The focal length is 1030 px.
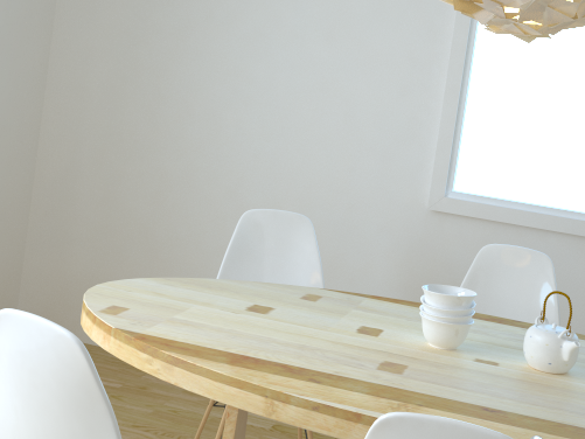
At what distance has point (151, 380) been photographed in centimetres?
457

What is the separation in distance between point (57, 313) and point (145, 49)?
4.31 ft

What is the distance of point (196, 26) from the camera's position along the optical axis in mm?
4649

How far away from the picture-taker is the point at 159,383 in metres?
4.54

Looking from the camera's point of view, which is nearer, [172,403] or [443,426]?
[443,426]

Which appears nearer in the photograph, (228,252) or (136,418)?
(228,252)

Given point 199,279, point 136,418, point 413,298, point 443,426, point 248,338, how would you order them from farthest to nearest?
point 413,298 → point 136,418 → point 199,279 → point 248,338 → point 443,426

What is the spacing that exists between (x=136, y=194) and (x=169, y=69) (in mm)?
598

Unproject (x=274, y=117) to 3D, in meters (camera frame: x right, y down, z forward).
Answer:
(-0.08, -0.45, 4.59)

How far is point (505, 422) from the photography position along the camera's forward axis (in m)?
2.29

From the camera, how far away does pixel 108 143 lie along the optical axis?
4.84 meters

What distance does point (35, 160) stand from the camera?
4950mm

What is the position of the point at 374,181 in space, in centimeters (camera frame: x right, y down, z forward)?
(36, -17, 448)

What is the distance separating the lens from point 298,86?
4.54 meters

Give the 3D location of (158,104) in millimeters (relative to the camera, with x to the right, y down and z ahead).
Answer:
(-612, -527, 4744)

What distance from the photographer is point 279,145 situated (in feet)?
15.1

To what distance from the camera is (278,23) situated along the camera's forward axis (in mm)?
4535

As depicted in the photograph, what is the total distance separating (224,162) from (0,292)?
3.95 ft

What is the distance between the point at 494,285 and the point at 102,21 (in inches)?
88.8

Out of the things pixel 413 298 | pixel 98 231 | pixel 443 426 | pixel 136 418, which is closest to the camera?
pixel 443 426

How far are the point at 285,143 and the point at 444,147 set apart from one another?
0.72 meters

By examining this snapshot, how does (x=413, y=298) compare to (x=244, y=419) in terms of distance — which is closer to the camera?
(x=244, y=419)

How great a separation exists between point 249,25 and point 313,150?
63cm
